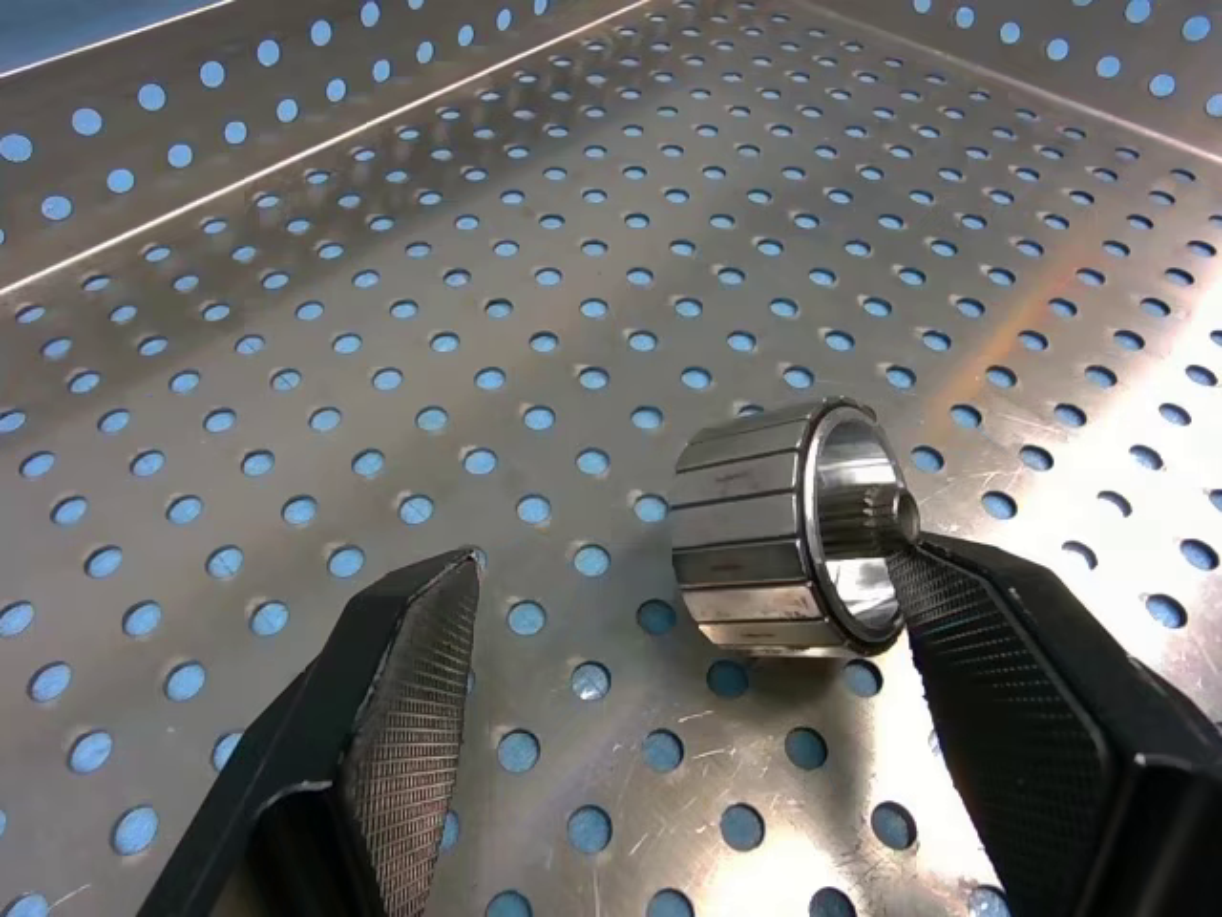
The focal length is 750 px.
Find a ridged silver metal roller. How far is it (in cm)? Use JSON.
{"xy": [791, 497], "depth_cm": 9.4}
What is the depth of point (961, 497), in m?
0.141
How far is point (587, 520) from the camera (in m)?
0.136
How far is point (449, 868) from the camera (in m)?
0.102
